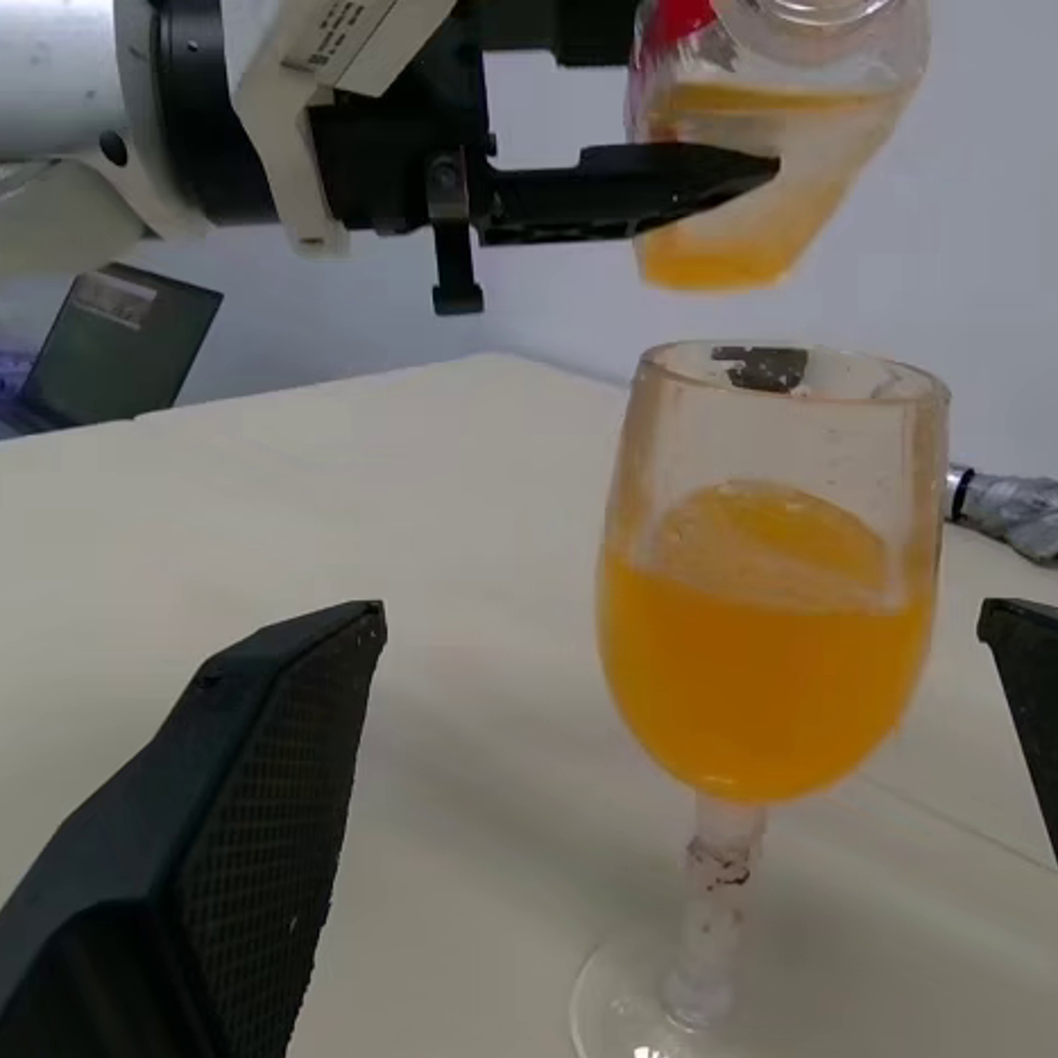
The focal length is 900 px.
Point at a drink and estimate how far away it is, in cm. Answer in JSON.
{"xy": [764, 633], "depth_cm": 17.8}
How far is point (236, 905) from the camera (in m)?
0.065
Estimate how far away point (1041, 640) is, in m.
0.093
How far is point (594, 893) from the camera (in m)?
0.277
